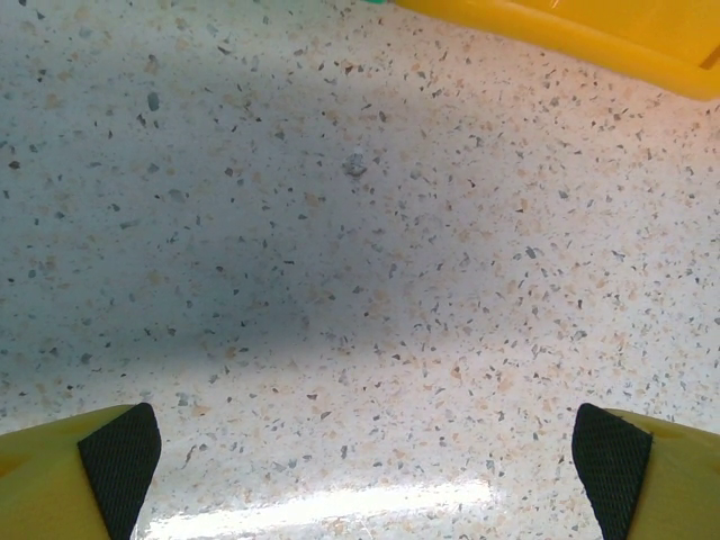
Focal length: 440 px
Estimate the distance from the camera to the spot at (93, 156). Round it.
5 inches

How far from the camera would you say the spot at (218, 207) is? Round it.
5 inches

Distance, the spot at (573, 514) to the spot at (159, 377)? Round it.
6 inches

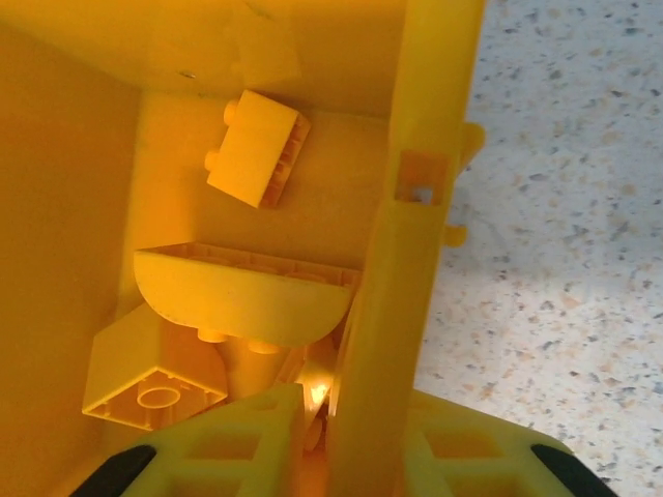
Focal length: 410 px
Estimate the distance from the camera to the spot at (509, 107). Round it.
5 inches

How far from the camera would you say the spot at (487, 478) is? Round it.
2 inches

Distance, the spot at (532, 299) to the spot at (41, 236)? Round it.
6 inches

